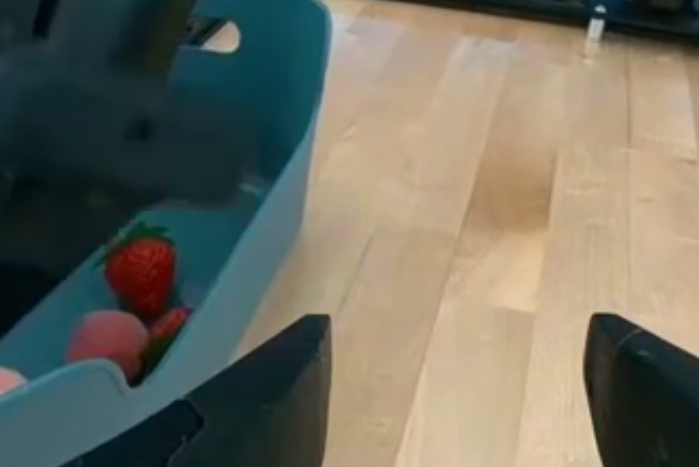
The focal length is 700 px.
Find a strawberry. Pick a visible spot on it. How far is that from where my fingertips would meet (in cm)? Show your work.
Where the fingertips would meet: at (464, 348), depth ≈ 11.0 cm
Strawberry: at (138, 261), depth ≈ 32.3 cm
Forward = object depth - fingertip depth = 32.3 - 11.0 = 21.3 cm
Right of the fingertips ≈ -13.1 cm
Down from the fingertips ≈ -0.3 cm
Distance = sqrt(forward^2 + right^2 + down^2) = sqrt(21.3^2 + (-13.1)^2 + (-0.3)^2) = 25.0 cm
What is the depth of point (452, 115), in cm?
49.3
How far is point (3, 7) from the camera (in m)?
0.202
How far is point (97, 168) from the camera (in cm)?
16.6
